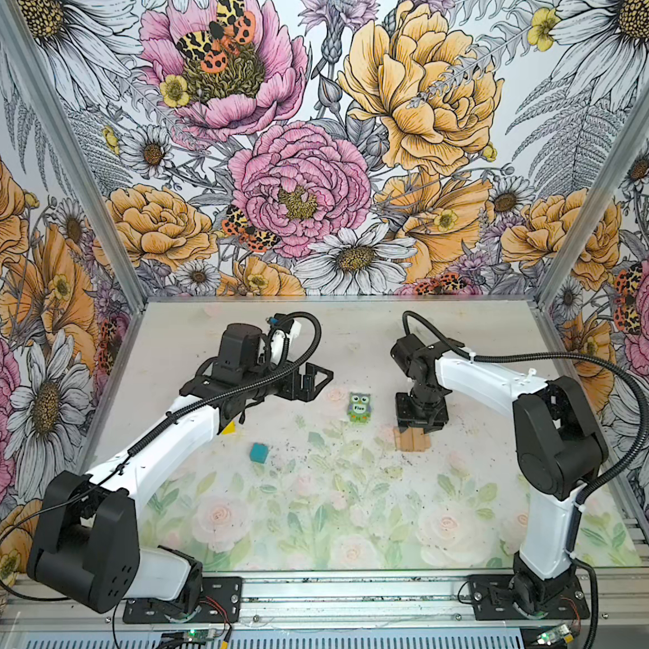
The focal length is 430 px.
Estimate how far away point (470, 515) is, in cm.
85.5
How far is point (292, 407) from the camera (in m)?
1.004
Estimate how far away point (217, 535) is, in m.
0.830
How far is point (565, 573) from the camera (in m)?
0.651
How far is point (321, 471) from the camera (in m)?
0.913
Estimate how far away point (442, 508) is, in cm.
86.1
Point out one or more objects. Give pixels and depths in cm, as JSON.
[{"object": "teal small cube", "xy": [258, 451], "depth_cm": 94.1}, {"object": "green owl number toy", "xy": [358, 406], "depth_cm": 99.6}]
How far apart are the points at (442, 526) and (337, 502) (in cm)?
21.0
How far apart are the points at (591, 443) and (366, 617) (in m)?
0.492
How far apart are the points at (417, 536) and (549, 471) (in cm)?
39.5
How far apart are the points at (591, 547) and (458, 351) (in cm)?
51.2
